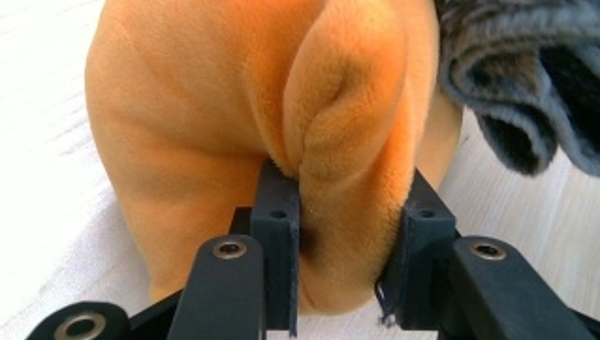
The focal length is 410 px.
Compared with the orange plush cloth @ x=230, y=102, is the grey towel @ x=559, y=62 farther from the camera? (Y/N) Y
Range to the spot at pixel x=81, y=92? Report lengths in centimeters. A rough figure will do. 18
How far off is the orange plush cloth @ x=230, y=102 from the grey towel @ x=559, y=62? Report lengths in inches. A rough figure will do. 4
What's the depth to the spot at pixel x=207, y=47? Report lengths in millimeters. 83
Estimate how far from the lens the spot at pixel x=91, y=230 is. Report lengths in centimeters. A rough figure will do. 15
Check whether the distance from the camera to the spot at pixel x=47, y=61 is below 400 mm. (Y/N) Y
